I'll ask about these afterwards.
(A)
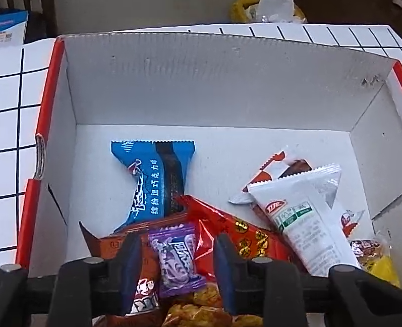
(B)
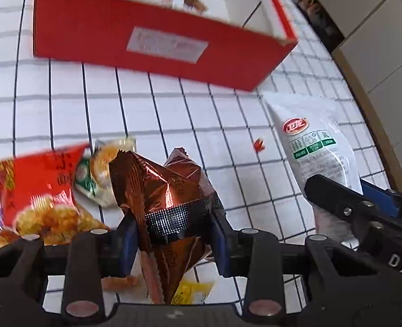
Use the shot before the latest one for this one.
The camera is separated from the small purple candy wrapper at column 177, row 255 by 21.8 cm.
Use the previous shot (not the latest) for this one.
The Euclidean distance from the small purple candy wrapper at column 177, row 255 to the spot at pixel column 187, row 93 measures 14.2 cm.
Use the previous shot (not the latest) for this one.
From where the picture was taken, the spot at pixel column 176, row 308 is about 19.7 cm away.
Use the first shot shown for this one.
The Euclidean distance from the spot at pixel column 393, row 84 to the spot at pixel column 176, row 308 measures 24.7 cm.
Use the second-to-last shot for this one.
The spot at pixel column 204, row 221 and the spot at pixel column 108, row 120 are 14.8 cm apart.
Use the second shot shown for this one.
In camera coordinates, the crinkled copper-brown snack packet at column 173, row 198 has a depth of 13.8 cm.
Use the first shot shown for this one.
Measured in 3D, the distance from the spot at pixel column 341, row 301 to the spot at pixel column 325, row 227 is 15.0 cm.
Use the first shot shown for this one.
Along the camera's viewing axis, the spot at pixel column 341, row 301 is 8.1 cm out.
